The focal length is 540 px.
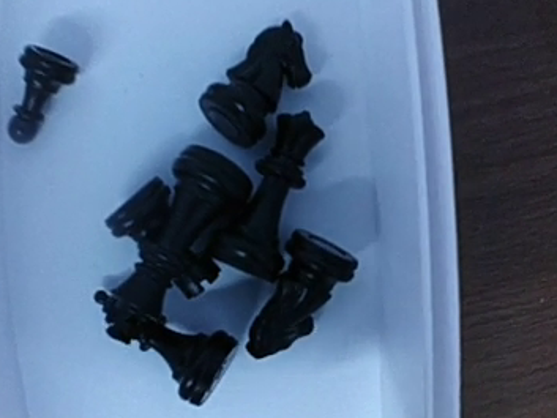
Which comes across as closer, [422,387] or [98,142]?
[422,387]

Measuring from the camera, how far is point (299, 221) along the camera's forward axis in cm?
13.4

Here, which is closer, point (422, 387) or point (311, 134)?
point (422, 387)

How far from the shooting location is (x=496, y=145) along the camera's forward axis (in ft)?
0.463

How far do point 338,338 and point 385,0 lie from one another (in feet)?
0.275

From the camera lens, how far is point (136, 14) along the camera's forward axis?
13.2 cm

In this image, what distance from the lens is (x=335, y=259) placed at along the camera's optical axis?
0.120 m

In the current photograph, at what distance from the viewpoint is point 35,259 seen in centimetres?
13.1

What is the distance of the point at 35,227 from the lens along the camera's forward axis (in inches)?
5.14

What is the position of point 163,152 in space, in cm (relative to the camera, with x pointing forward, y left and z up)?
(13.2, 2.9, 1.4)

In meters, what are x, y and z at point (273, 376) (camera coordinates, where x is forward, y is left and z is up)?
(0.134, 0.001, -0.043)

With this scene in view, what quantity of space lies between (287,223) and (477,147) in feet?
0.187

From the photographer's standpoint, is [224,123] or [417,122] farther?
[224,123]

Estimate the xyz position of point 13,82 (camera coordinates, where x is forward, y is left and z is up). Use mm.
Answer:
(129, 71, 34)

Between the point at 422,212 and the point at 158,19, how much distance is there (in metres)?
0.084

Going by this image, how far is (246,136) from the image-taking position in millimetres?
123

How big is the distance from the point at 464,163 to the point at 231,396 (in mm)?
89

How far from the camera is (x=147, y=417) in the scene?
132mm

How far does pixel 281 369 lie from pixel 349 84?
0.248 ft

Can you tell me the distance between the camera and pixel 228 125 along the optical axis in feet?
0.404

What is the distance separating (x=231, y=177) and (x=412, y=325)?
51mm
